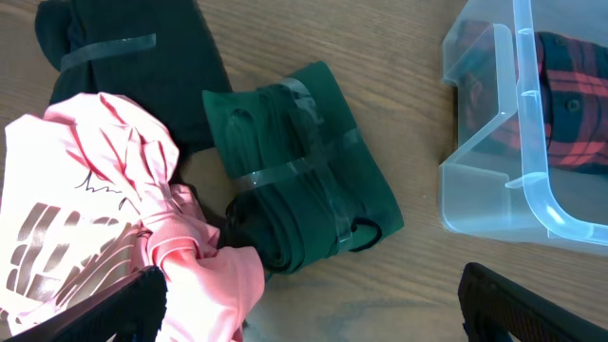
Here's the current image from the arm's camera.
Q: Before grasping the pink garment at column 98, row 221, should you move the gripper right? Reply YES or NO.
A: NO
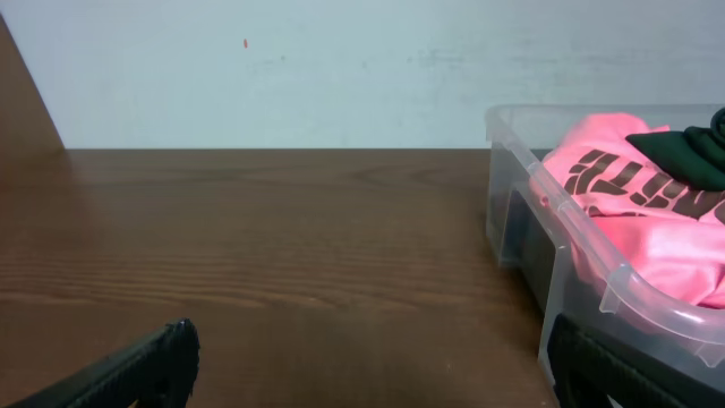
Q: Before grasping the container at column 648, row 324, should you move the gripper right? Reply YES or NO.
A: YES
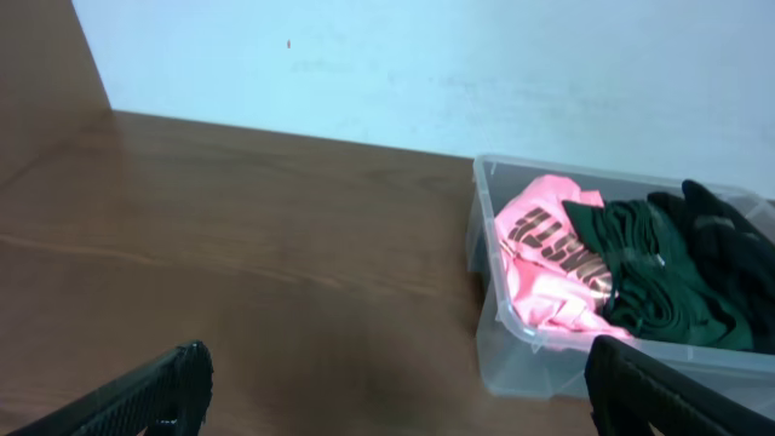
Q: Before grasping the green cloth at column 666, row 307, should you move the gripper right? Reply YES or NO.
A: YES
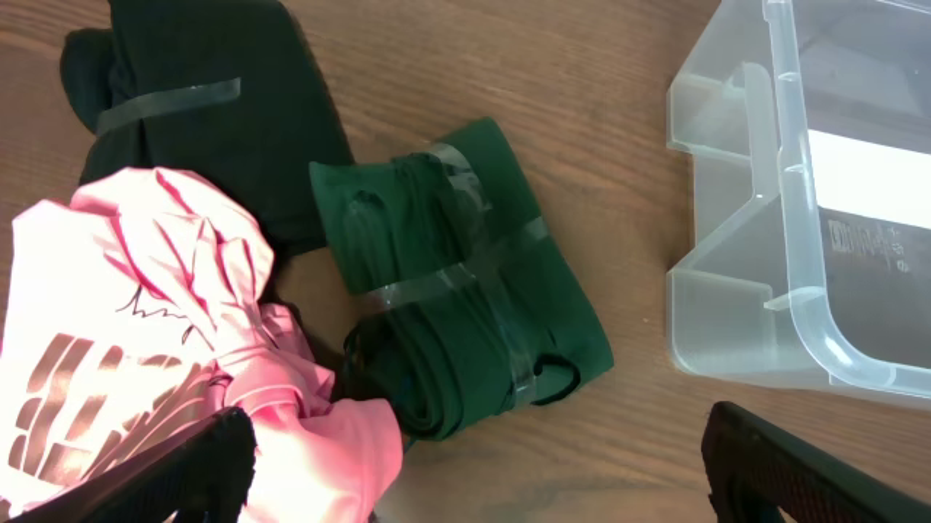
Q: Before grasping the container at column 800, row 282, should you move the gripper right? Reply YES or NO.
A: YES
